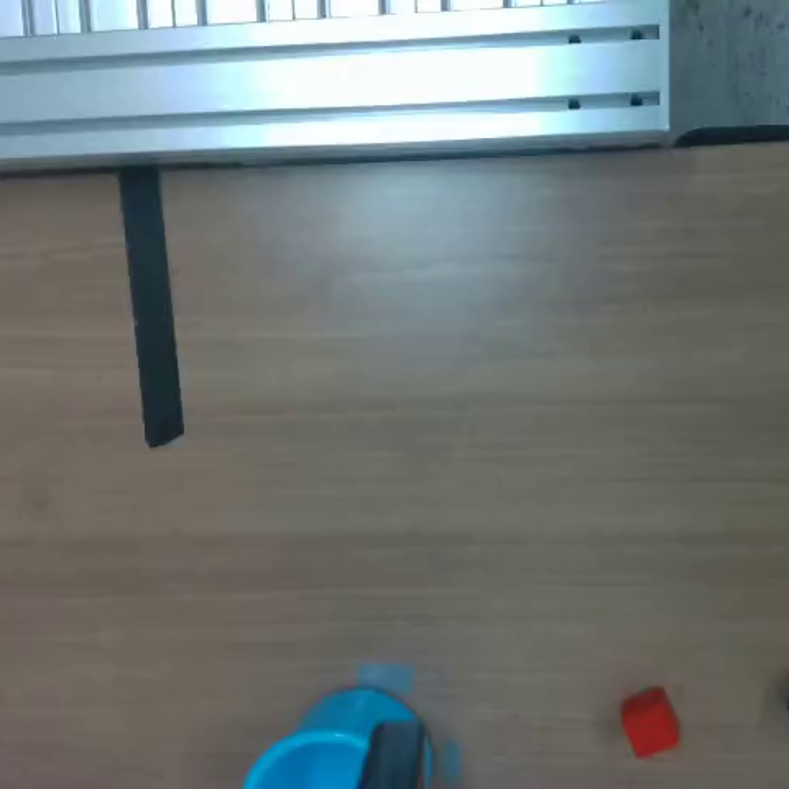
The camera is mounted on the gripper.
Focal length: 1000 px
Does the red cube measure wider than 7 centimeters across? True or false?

false

